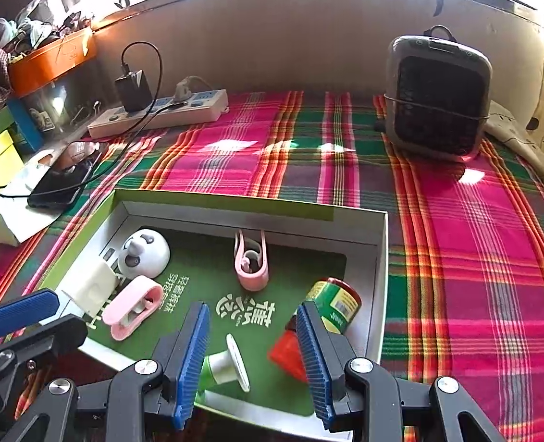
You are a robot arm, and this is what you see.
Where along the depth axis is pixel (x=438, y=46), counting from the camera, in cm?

I'd say 22.0cm.

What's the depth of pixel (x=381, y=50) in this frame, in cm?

40.4cm or so.

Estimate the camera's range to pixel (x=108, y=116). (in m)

Roughly 0.461m.

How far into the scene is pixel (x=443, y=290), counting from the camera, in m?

Estimated at 0.185m.

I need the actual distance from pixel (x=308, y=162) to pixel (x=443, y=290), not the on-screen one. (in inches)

approx 7.4in

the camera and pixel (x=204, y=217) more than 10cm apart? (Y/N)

Y.

